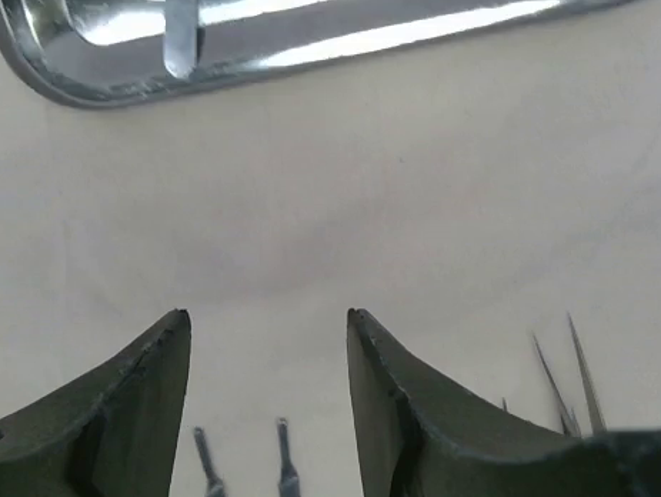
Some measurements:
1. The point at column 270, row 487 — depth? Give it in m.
0.255
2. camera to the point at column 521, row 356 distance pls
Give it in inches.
9.4
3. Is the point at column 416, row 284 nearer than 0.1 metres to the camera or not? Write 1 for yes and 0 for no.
0
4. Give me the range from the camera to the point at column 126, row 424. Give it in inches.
3.4
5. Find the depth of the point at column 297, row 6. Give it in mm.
190
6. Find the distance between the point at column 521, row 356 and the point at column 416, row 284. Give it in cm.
5.7
